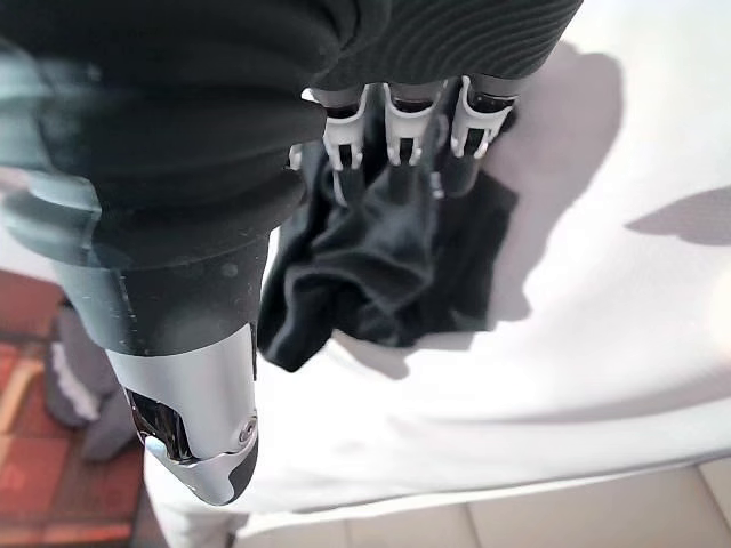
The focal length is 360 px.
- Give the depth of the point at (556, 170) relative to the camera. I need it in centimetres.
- Approx. 23.3 centimetres.
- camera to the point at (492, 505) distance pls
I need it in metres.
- Approx. 0.378 metres.
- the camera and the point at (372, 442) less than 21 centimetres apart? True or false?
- False.
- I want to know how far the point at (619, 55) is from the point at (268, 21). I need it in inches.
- Approx. 9.9 inches.
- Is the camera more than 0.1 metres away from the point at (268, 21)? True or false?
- False.
